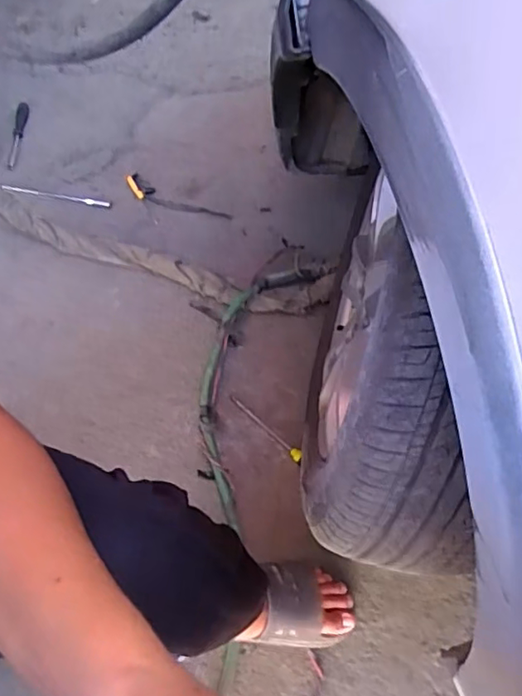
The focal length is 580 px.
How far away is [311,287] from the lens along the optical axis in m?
1.047

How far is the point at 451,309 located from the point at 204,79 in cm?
114.9

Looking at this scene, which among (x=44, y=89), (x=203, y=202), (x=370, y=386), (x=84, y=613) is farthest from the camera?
(x=44, y=89)

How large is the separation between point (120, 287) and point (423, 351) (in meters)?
0.747

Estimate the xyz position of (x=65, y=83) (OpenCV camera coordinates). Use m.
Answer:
(-0.451, -0.608, 1.325)

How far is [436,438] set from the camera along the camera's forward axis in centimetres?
46.8

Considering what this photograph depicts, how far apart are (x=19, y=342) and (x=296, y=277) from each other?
1.680 feet

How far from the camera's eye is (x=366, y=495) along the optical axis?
0.517 meters

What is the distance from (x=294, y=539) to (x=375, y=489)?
0.432 m

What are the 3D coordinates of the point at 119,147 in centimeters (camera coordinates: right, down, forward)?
(-30.3, -42.8, 123.5)

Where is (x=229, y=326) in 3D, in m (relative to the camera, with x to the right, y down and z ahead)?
(-0.056, -0.038, 1.035)

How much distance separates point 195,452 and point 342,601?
0.316 meters

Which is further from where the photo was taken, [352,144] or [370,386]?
[352,144]

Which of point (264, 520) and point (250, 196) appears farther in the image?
point (250, 196)

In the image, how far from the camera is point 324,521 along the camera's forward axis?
1.991ft

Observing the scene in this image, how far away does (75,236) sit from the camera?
3.615ft

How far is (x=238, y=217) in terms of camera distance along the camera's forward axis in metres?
1.154

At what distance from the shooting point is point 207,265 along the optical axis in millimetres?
1104

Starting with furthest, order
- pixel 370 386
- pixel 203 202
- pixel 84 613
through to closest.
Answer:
pixel 203 202
pixel 370 386
pixel 84 613

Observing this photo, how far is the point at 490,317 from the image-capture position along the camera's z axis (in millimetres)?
334

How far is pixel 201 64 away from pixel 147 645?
1.395m

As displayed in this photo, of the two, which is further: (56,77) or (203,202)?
(56,77)

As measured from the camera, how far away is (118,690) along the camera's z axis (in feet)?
0.762
